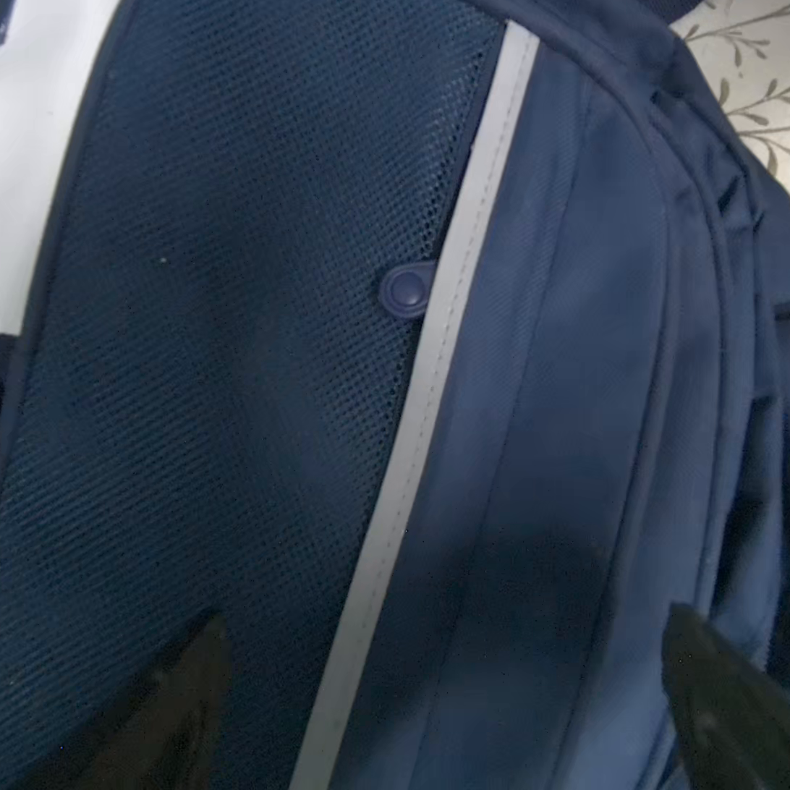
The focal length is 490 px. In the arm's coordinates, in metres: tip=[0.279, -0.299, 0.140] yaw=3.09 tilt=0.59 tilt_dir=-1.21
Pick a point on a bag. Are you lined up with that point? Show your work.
Bag: pixel (303, 306)
Spot straight below the gripper: (463, 585)
Offset right in the picture ≈ -0.036 m
Offset up in the picture ≈ 0.064 m
Picture right, in the arm's axes = (cos(yaw), sin(yaw)) = (cos(3.09), sin(3.09)) = (-0.999, 0.052)
Picture up, in the arm's axes = (-sin(yaw), cos(yaw)) = (-0.052, -0.999)
Move = offset right · picture right + offset up · picture up = -0.036 · (-0.999, 0.052) + 0.064 · (-0.052, -0.999) = (0.033, -0.066) m
Goal = tip + move = (0.279, -0.299) + (0.033, -0.066) = (0.312, -0.365) m
Length of the move = √(0.033² + (-0.066)²) = 0.074 m
Lined up (within 0.02 m)? 0.074 ≥ 0.02, so no
